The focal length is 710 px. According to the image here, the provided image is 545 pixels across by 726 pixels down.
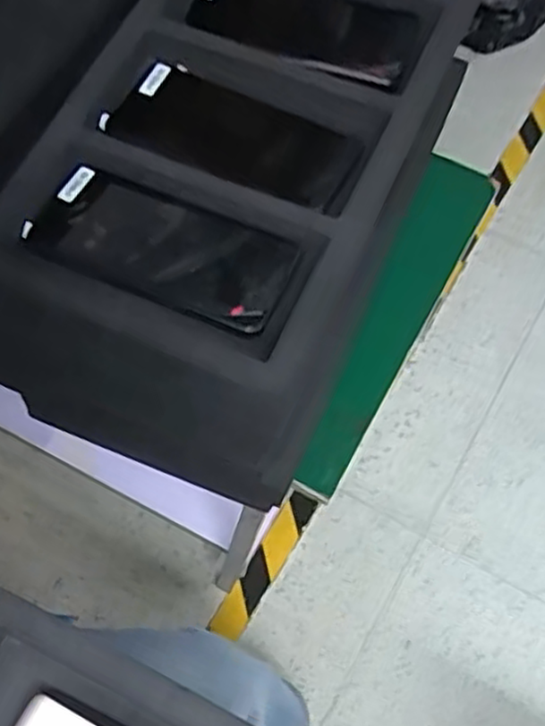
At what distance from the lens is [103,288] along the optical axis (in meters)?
0.455

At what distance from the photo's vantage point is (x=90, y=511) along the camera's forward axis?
1.059m

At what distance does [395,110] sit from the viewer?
551mm

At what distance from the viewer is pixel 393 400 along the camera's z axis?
4.048ft

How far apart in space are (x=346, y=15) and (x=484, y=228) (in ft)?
2.974

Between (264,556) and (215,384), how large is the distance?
675 mm

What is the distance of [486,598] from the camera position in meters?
1.066

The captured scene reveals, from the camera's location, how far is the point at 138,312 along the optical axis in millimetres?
442

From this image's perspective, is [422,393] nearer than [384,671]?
No

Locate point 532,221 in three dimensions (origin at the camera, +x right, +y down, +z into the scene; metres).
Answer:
(0.463, -0.237, 1.473)

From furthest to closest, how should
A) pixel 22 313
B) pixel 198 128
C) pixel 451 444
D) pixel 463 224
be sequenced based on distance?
pixel 451 444 → pixel 463 224 → pixel 198 128 → pixel 22 313

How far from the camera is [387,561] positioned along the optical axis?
1.072 meters

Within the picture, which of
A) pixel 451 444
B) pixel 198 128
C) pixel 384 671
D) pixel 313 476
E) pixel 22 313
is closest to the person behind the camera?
pixel 22 313

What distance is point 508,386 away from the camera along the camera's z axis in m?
1.274

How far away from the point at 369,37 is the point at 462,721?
0.850 meters

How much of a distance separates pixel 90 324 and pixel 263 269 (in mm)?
117

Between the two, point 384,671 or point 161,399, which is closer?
point 161,399

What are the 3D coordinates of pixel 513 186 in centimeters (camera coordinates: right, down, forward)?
(42.9, -30.2, 149.3)

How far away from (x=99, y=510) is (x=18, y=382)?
0.593 meters

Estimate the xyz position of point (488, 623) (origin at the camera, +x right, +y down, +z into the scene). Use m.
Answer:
(0.318, 0.388, 1.044)

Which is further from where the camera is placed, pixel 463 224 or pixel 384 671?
pixel 384 671

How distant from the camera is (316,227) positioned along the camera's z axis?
1.568ft

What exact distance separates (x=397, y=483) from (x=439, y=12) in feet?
2.344
